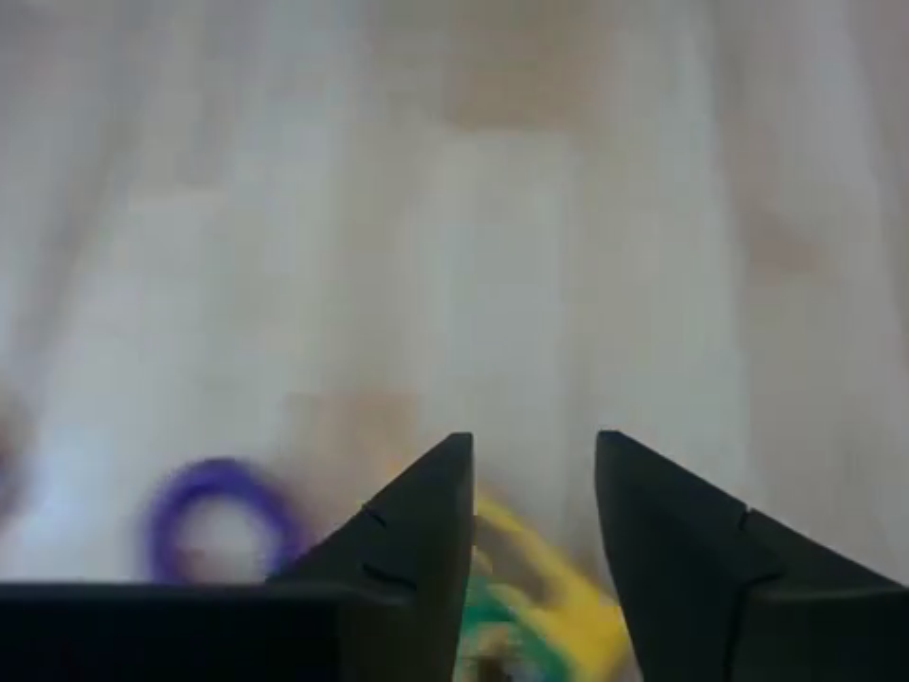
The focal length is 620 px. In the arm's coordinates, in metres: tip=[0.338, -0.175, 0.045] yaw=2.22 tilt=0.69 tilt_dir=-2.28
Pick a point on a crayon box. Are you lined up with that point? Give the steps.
Crayon box: at (523, 605)
Spot straight below the gripper: (560, 488)
Error right in the image ≈ -0.010 m
Error up in the image ≈ -0.029 m
Image right, in the arm's axes = (cos(yaw), sin(yaw)) = (cos(2.22), sin(2.22)) = (-0.605, 0.797)
Image up, in the arm's axes = (-sin(yaw), cos(yaw)) = (-0.797, -0.605)
Move = error right × image right + error up × image up = -0.010 × (-0.605, 0.797) + (-0.029) × (-0.797, -0.605) = (0.029, 0.010) m
Goal = tip + move = (0.338, -0.175) + (0.029, 0.010) = (0.367, -0.165) m
Length of the move = √(0.029² + 0.010²) = 0.031 m
Lined up (within 0.02 m)? 0.031 ≥ 0.02, so no
